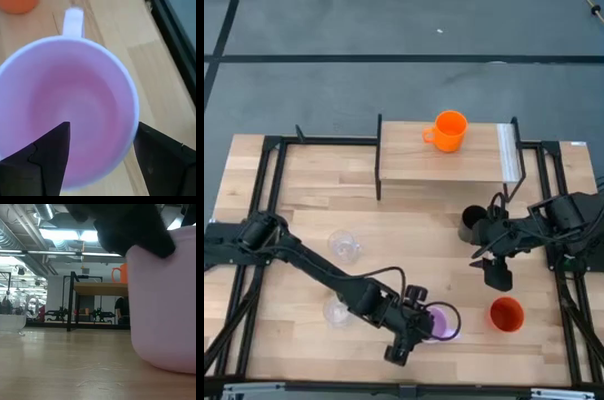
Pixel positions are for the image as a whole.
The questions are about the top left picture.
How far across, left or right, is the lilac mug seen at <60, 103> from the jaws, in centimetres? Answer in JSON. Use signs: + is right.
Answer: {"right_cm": -3.3}
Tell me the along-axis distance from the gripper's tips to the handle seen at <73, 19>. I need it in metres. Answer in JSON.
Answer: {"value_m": 0.041}
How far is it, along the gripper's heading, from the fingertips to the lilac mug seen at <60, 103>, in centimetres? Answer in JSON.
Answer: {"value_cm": 4.6}
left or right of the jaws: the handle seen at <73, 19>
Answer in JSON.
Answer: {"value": "left"}
